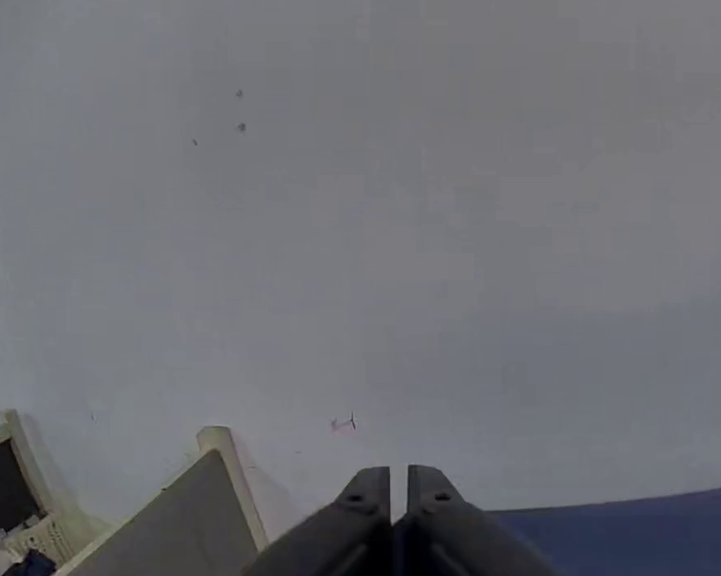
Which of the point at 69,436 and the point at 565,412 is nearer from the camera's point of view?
the point at 565,412

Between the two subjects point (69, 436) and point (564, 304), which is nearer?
point (564, 304)

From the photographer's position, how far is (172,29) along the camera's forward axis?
75.2 cm

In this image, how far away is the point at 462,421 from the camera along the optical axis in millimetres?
736

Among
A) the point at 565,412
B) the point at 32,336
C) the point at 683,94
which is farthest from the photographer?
the point at 32,336

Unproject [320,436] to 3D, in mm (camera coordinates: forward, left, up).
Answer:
(832, 77, -274)

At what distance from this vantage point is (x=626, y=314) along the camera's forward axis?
615 millimetres

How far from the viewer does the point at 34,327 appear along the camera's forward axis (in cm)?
107.4

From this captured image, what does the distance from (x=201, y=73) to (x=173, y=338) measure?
514 mm

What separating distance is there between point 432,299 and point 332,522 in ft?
2.069

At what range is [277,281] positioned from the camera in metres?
0.788

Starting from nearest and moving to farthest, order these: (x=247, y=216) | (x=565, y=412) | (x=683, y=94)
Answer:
(x=683, y=94), (x=565, y=412), (x=247, y=216)

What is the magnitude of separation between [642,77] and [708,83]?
104 mm

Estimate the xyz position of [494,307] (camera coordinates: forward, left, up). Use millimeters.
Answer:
(679, -202, -30)

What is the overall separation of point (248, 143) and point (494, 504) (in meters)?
0.762

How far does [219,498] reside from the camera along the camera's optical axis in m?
0.833

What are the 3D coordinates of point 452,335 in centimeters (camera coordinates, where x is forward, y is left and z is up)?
(71.0, -14.2, -7.4)

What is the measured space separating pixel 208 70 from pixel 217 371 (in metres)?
0.562

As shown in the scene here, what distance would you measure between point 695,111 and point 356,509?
2.304 feet

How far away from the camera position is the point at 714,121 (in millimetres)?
509

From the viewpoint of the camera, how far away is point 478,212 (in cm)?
65.6

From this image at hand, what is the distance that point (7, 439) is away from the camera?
112.8 cm

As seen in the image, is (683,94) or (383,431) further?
(383,431)
